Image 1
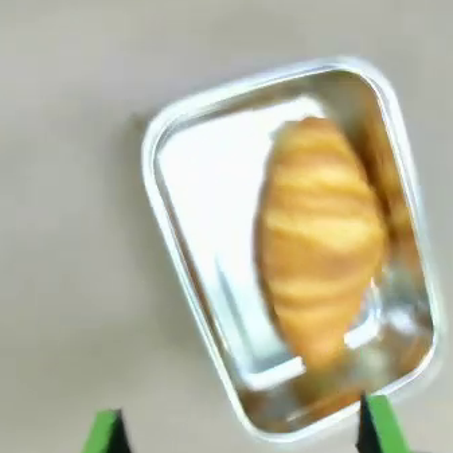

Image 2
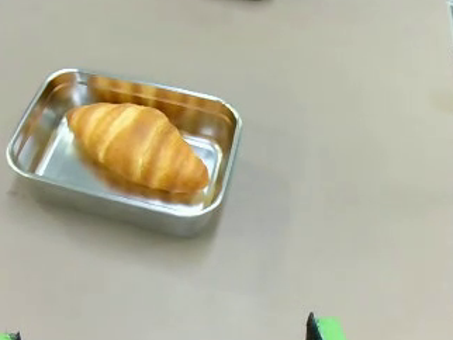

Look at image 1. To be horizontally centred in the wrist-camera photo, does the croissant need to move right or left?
left
